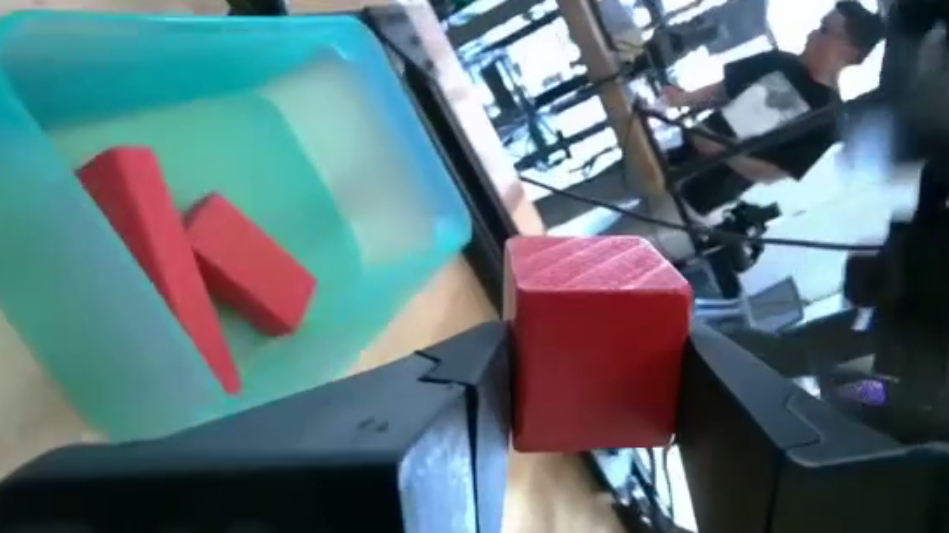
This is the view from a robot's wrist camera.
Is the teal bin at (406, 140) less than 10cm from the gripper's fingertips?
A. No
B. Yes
A
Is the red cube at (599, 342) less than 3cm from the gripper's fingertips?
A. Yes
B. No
A
